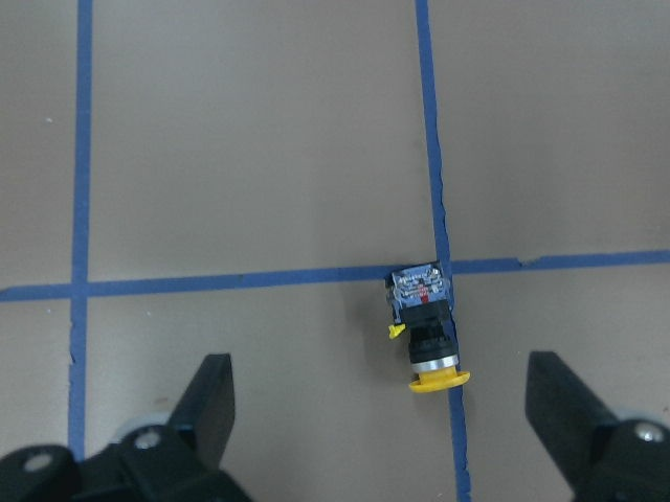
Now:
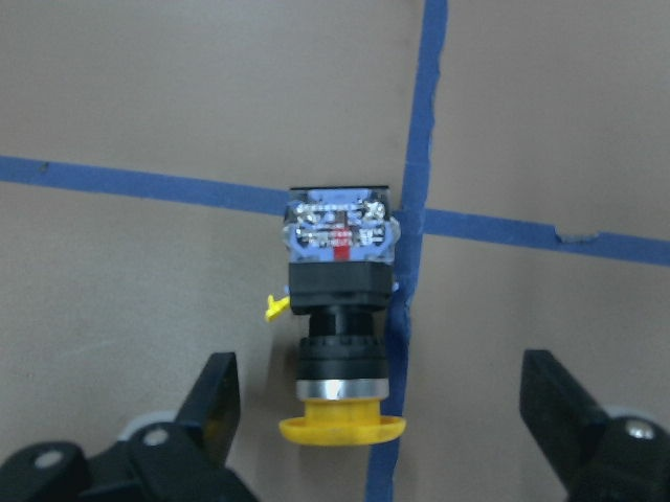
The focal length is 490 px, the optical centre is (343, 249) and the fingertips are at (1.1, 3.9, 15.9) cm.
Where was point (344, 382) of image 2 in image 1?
[437, 360]
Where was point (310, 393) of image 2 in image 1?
[420, 369]
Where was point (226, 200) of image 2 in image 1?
[346, 276]
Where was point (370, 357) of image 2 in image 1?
[448, 346]
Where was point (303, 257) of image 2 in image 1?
[406, 305]
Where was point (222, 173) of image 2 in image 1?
[340, 262]
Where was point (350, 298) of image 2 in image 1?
[434, 320]
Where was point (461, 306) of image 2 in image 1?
[478, 309]
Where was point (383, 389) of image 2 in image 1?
[455, 359]
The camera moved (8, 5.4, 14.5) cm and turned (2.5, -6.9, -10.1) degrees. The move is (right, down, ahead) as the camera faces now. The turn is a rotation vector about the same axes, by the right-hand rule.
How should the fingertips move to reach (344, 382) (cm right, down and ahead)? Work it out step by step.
In image 1: (437, 360)
Lens distortion: small
Without the rotation = (437, 360) rotated by (-2.5, 6.9, 10.1) degrees = (477, 407)
Disparity in x = 477 - 344 = 133 px
Pixels from centre = 477 - 343 = 134 px
Depth = (focal length * move right - pixels from centre * move ahead) / disparity = (490 * 8 - 134 * 14.5) / 133 = (3920 - 1943) / 133 = 1977 / 133 = 14.9 cm
Right of the camera = (x - centre x) * depth / focal length = (344 - 343) * 14.9 / 490 = 0.0 cm
Down from the camera = (y - centre y) * depth / focal length = (382 - 249) * 14.9 / 490 = 4.0 cm
From the fingertips = (right, down, depth) - fingertips = (0.0, 4.0, 14.9) - (1.1, 3.9, 15.9) = (-1.1, 0.1, -1.0) cm
Between the fingers? yes
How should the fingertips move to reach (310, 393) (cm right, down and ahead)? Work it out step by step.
In image 1: (420, 369)
Lens distortion: small
Without the rotation = (420, 369) rotated by (-2.5, 6.9, 10.1) degrees = (458, 412)
Disparity in x = 458 - 310 = 148 px
Pixels from centre = 458 - 343 = 115 px
Depth = (focal length * move right - pixels from centre * move ahead) / disparity = (490 * 8 - 115 * 14.5) / 148 = (3920 - 1667.5) / 148 = 2252.5 / 148 = 15.2 cm
Right of the camera = (x - centre x) * depth / focal length = (310 - 343) * 15.2 / 490 = -1.0 cm
Down from the camera = (y - centre y) * depth / focal length = (393 - 249) * 15.2 / 490 = 4.5 cm
From the fingertips = (right, down, depth) - fingertips = (-1.0, 4.5, 15.2) - (1.1, 3.9, 15.9) = (-2.1, 0.6, -0.7) cm
Between the fingers? maybe
